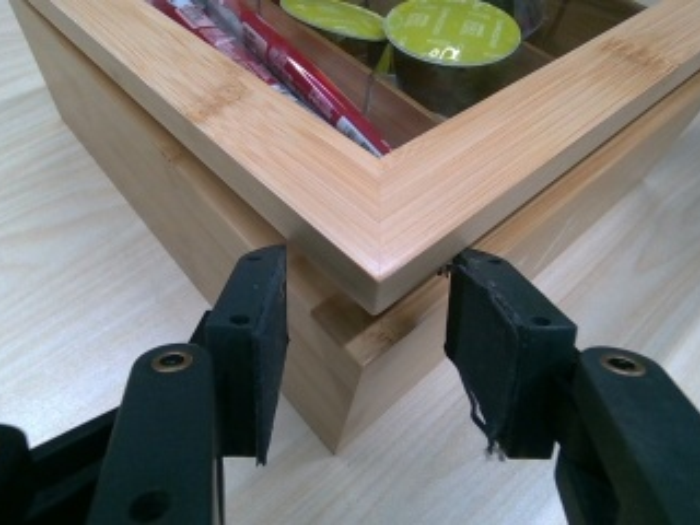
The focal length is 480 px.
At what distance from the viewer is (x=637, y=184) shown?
0.266 m

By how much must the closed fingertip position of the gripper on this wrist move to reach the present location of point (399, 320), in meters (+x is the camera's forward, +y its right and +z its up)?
(-0.016, 0.005, -0.004)

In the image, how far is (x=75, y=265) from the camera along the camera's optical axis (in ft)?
0.651

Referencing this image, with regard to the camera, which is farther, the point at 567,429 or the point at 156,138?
the point at 156,138

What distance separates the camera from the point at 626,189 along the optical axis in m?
0.243

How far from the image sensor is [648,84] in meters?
0.129

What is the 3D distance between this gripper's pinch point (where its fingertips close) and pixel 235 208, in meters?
0.039

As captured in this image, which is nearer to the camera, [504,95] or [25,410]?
[504,95]

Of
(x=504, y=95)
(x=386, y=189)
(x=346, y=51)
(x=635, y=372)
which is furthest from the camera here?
(x=346, y=51)

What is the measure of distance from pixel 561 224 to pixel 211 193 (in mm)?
117

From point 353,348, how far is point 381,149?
77 mm

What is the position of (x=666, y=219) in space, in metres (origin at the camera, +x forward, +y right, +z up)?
(0.252, 0.164, 0.022)

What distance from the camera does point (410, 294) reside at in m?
0.100

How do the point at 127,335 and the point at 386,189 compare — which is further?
the point at 127,335

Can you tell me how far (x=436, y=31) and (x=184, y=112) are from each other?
12.1 cm

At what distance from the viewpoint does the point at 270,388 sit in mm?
79

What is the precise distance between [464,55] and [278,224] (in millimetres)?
120

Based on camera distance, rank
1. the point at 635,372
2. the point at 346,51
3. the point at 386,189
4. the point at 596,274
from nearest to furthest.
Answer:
the point at 635,372 → the point at 386,189 → the point at 346,51 → the point at 596,274

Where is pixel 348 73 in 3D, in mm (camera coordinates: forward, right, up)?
(177, -1, 70)

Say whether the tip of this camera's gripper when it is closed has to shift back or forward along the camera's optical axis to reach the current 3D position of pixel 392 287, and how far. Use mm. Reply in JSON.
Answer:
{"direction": "back", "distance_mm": 27}

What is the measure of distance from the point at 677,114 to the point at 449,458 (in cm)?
15.6

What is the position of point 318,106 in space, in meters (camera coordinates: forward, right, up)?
(0.172, -0.012, 0.057)

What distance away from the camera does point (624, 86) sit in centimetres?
12.7

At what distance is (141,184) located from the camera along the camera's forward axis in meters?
0.181

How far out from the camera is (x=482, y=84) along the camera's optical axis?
186mm

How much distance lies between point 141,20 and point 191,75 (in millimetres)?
44

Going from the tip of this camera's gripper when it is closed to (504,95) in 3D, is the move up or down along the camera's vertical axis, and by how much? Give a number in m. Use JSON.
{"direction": "up", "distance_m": 0.048}
